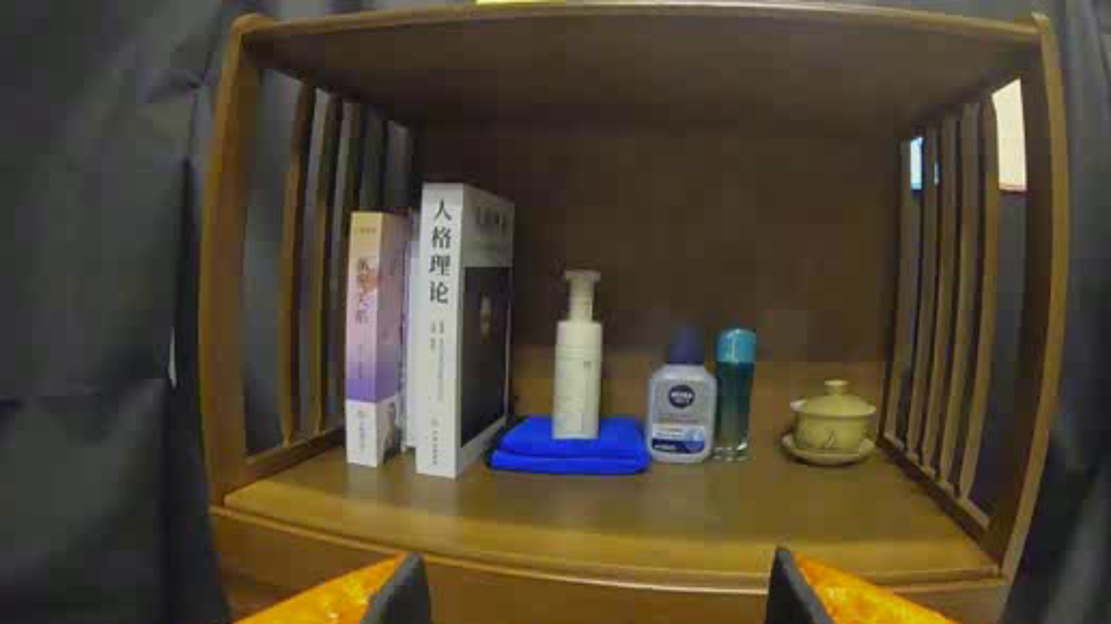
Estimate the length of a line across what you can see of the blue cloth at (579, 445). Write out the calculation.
Physical size ≈ 12.5 cm
Opposite edges: (498, 444), (645, 447)
Apparent size = √((645 − 498)² + (447 − 444)²) = 147 px
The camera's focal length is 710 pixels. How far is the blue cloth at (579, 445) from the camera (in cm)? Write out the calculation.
Distance from the camera = focal length × physical size ÷ apparent size = 710 × 12.5 ÷ 147 = 60.4 cm
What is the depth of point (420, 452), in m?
0.549
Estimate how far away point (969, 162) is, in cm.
50.9
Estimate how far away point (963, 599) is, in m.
0.353
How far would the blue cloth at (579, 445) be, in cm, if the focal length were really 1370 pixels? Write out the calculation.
Distance from the camera = focal length × physical size ÷ apparent size = 1370 × 12.5 ÷ 147 = 116.5 cm
